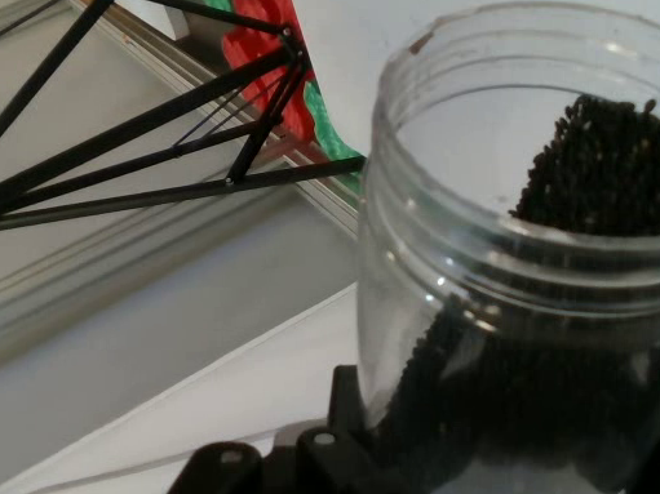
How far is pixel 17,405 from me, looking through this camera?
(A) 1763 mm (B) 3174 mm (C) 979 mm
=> (C) 979 mm
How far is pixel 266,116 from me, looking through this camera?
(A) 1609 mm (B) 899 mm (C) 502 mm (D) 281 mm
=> (B) 899 mm
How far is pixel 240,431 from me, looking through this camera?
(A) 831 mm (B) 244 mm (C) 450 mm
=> (A) 831 mm
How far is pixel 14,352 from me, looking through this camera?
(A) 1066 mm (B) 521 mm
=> (A) 1066 mm
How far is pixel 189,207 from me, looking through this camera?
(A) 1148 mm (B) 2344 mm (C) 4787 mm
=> (A) 1148 mm
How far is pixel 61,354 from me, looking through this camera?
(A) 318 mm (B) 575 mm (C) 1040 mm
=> (C) 1040 mm
